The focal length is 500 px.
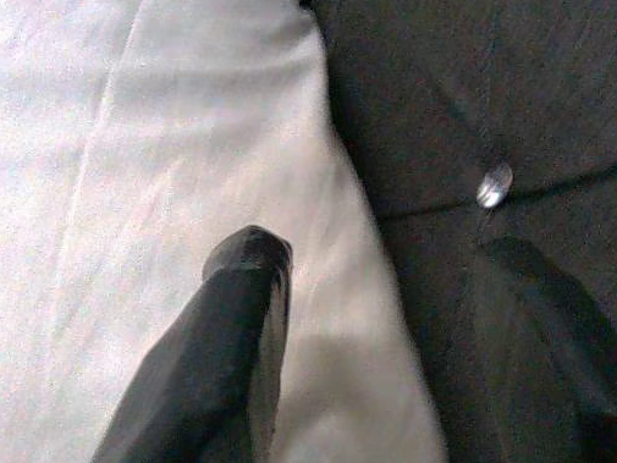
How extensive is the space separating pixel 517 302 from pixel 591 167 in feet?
0.430

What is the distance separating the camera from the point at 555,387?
0.062 meters

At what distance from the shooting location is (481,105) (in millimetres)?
225

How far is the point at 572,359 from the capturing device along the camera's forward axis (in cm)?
6.1

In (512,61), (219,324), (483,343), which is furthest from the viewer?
(512,61)

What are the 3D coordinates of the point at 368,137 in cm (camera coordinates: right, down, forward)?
(3.6, -5.6, 29.4)

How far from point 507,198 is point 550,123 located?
0.037 meters

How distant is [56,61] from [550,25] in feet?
0.597

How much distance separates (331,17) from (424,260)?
0.203 m

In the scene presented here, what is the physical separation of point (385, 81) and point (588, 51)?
0.126 meters

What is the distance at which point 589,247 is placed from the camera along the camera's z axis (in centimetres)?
17.8

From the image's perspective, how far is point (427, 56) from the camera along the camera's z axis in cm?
26.0

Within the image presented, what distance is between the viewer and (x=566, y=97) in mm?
186

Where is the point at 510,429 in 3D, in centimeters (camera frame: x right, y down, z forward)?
(3.1, 3.1, 7.5)

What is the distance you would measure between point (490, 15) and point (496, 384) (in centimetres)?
19.4

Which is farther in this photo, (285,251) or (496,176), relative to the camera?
(496,176)

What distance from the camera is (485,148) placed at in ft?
0.735

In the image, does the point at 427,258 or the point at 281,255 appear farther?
the point at 427,258

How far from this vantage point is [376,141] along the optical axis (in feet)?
0.939

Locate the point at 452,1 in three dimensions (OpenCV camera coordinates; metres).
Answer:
(0.072, -0.115, 0.244)

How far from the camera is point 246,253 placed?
0.271 ft

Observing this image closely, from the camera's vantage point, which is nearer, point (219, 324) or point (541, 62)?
point (219, 324)

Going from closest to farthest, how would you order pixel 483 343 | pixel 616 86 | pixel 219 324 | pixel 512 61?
pixel 219 324 → pixel 483 343 → pixel 616 86 → pixel 512 61
